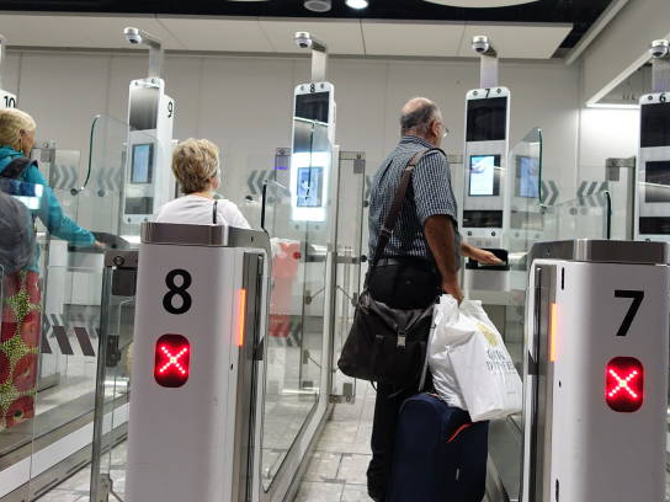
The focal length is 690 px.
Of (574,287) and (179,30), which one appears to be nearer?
(574,287)

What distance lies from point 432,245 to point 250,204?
1.54m

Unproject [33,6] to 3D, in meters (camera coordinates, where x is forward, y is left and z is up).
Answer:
(6.68, 2.95, 2.39)

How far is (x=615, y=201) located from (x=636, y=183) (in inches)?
55.0

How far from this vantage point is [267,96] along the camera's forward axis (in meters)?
7.78

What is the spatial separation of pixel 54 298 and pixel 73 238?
270 mm

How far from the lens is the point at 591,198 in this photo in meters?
5.16

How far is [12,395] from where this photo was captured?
249cm

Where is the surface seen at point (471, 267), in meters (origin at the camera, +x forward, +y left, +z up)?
(3.72, -0.74, -0.09)

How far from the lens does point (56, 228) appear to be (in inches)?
112

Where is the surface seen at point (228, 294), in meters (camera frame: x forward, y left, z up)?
(1.59, 0.25, -0.10)

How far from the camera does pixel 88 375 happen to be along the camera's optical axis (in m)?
3.21

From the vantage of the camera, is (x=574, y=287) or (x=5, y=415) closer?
(x=574, y=287)

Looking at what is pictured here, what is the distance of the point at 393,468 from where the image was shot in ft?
7.40

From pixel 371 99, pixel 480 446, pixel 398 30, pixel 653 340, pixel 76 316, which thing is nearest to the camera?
pixel 653 340

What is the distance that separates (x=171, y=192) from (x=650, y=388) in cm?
377

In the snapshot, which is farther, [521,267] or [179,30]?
[179,30]

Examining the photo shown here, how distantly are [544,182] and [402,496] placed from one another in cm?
467

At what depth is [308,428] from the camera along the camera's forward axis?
11.0ft

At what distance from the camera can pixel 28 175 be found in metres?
2.76

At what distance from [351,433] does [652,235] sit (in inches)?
82.0

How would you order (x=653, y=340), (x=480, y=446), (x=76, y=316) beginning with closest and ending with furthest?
1. (x=653, y=340)
2. (x=480, y=446)
3. (x=76, y=316)

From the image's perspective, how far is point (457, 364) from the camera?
2121mm
